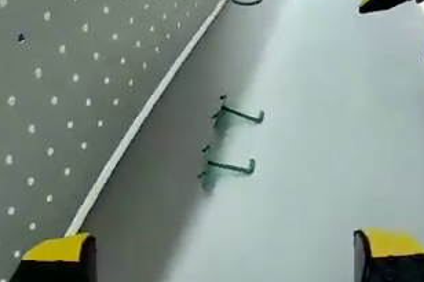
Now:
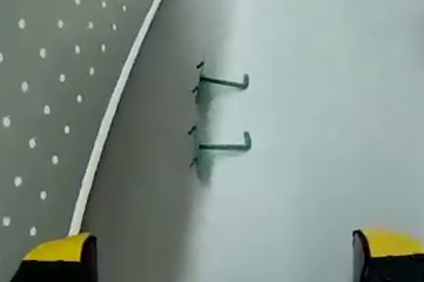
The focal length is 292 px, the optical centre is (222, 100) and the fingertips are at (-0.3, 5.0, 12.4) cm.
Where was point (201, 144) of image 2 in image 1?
[210, 161]
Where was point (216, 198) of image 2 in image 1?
[217, 209]
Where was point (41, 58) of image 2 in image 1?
[73, 82]
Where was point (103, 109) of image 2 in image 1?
[121, 135]
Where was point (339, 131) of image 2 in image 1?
[337, 170]
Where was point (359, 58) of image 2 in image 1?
[368, 111]
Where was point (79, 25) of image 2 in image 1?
[111, 58]
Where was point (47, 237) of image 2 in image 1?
[46, 235]
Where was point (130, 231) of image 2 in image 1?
[129, 227]
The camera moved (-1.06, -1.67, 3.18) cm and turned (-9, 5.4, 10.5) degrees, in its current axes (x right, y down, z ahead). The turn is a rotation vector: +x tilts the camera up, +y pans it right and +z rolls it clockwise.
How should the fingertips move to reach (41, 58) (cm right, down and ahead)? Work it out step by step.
Same point in image 1: (73, 82)
Lens distortion: too large to triangulate
Depth ~ 15.7 cm
Right of the camera ~ -11.4 cm
Down from the camera ~ -2.7 cm
From the fingertips = (right, down, depth) - fingertips = (-11.4, -2.7, 15.7) - (-0.3, 5.0, 12.4) = (-11.1, -7.7, 3.3) cm
Between the fingers? no
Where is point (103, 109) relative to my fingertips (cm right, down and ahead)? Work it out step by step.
Same point in image 1: (121, 135)
Lens distortion: small
Corrected for the turn = (121, 135) rotated by (9, -5.4, -10.5) degrees = (95, 110)
Shift in x = 95 - 103 = -8 px, too small to triangulate
Depth ~ 23.6 cm
Right of the camera ~ -10.2 cm
Down from the camera ~ 0.7 cm
From the fingertips = (right, down, depth) - fingertips = (-10.2, 0.7, 23.6) - (-0.3, 5.0, 12.4) = (-9.9, -4.3, 11.2) cm
Between the fingers? no
